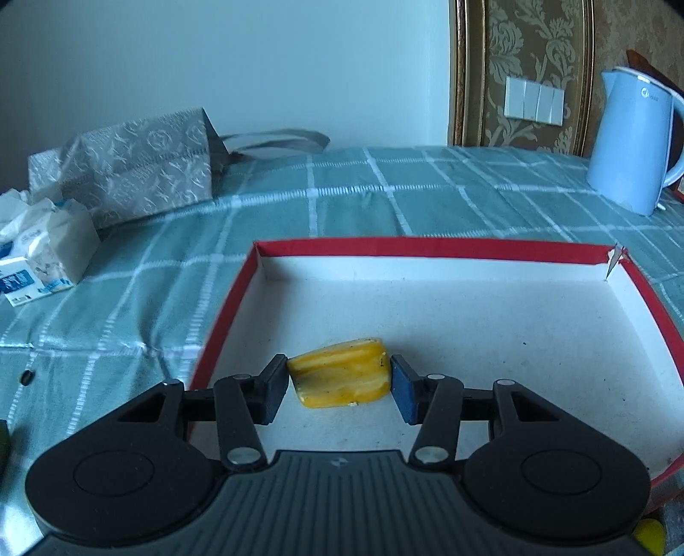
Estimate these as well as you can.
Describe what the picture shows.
A black two-fingered gripper holds a small yellow object over a white tray with a red rim, on a table covered with a teal checked cloth, with a light blue jug-like kettle in the background.

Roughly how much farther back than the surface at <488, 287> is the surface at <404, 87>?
0.328 meters.

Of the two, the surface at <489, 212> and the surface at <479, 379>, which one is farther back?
The surface at <489, 212>.

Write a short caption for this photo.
Gripper holding a yellow object

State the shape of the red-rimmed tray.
Rectangular

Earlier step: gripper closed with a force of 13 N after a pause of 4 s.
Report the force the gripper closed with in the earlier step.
13 N

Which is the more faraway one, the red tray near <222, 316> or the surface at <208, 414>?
The red tray near <222, 316>.

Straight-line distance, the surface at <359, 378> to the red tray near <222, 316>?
0.089 meters.

